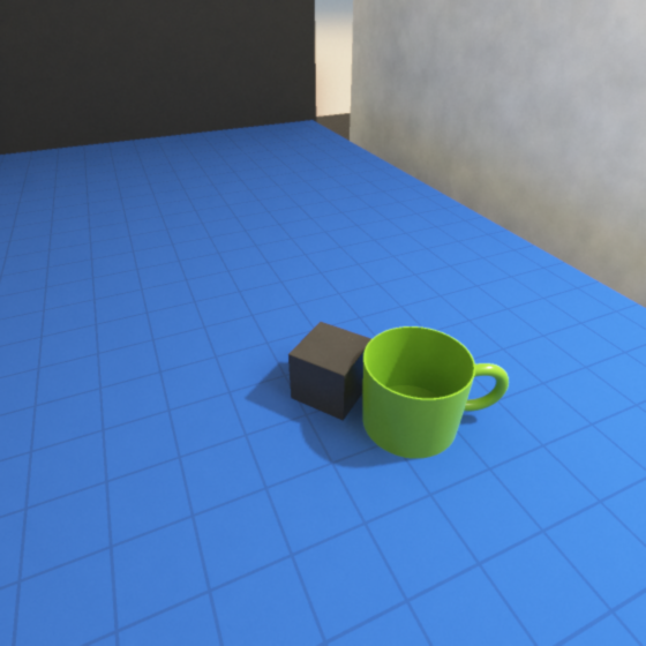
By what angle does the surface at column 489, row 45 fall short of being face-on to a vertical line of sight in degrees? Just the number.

90

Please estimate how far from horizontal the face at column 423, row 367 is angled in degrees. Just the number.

88

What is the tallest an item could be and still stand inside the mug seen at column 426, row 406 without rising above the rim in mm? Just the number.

66

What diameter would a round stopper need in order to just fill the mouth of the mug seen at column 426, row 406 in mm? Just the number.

82

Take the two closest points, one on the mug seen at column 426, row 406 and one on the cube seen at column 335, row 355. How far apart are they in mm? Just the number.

7

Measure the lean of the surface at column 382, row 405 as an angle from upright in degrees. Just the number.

2

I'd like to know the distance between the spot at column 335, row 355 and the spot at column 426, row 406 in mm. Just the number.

91

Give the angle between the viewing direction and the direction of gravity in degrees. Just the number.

53

